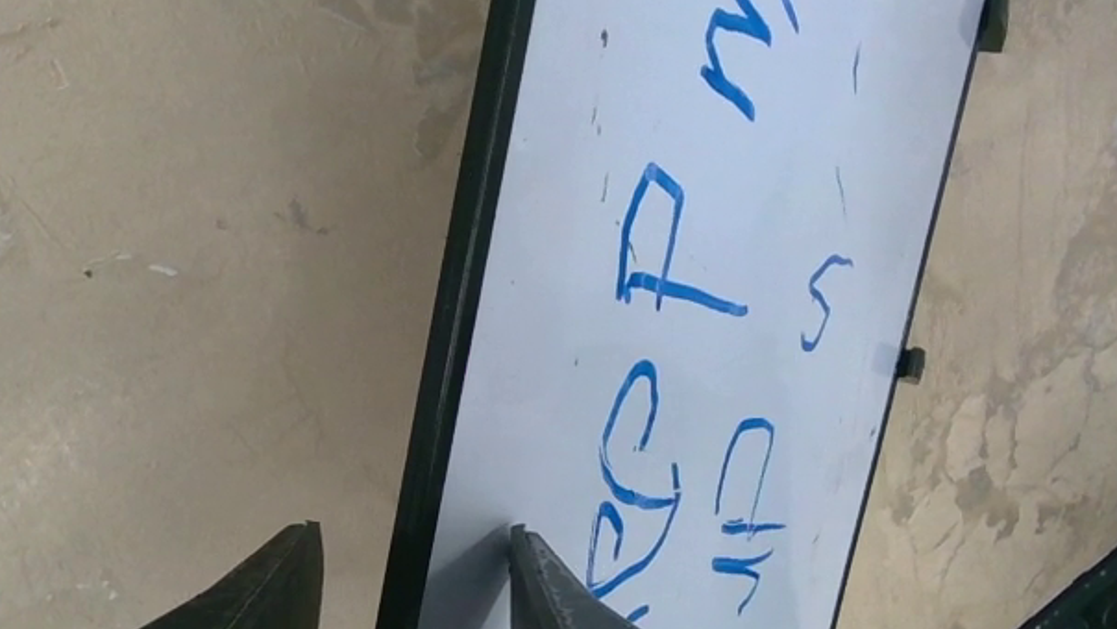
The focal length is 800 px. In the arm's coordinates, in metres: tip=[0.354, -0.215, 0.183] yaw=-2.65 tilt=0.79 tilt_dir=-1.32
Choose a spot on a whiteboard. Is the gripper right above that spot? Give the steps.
Whiteboard: pixel (744, 91)
Where the gripper would land: (411, 544)
Error right in the image ≈ 0.082 m
Error up in the image ≈ 0.097 m
Image right, in the arm's axes = (cos(yaw), sin(yaw)) = (cos(-2.65), sin(-2.65)) = (-0.882, -0.472)
Image up, in the arm's axes = (-sin(yaw), cos(yaw)) = (0.472, -0.882)
Move = error right × image right + error up × image up = 0.082 × (-0.882, -0.472) + 0.097 × (0.472, -0.882) = (-0.027, -0.124) m
Target = tip + move = (0.354, -0.215) + (-0.027, -0.124) = (0.327, -0.339) m
Length of the move = √((-0.027)² + (-0.124)²) = 0.127 m
Lined up (within 0.02 m)? 0.127 ≥ 0.02, so no
